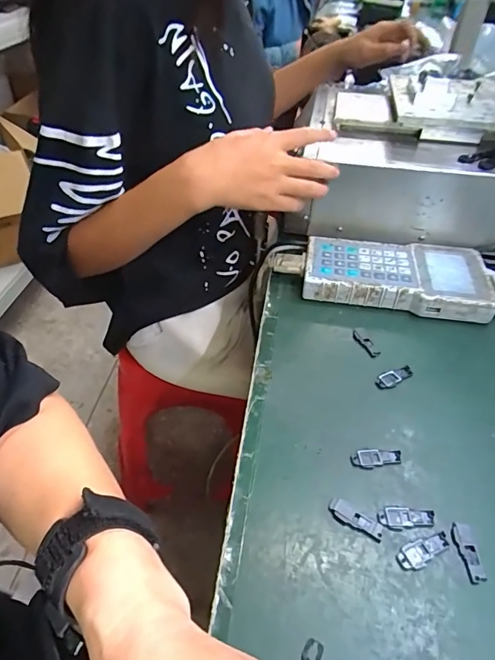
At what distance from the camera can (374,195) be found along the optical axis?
51.0 cm

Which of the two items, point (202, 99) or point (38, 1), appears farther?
point (202, 99)

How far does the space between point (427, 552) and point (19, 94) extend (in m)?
2.031

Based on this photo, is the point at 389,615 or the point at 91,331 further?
the point at 91,331

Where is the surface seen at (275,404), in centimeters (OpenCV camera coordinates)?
(2.5, 6.7, 38.9)

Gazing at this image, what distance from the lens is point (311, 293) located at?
48.0cm

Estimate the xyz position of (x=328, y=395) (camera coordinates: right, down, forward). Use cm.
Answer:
(7.4, 5.9, 39.9)

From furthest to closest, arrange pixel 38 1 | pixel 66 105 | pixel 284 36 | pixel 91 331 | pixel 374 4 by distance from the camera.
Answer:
pixel 374 4 → pixel 91 331 → pixel 284 36 → pixel 66 105 → pixel 38 1

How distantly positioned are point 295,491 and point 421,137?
45.0cm

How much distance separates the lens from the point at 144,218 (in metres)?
0.475

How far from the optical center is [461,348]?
443 millimetres

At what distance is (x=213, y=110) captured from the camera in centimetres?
50.4

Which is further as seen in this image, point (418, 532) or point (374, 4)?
point (374, 4)

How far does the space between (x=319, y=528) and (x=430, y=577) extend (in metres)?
0.077

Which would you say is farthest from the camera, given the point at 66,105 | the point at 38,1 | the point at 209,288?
the point at 209,288

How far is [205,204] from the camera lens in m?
0.454

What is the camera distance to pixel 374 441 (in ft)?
1.183

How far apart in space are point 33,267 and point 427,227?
18.90 inches

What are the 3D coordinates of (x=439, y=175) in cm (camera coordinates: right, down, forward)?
(21.4, -17.2, 48.7)

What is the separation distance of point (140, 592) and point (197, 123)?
0.476m

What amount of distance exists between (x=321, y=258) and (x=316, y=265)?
0.046 feet

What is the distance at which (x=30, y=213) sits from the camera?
1.614 ft

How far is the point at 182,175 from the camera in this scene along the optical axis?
441 mm
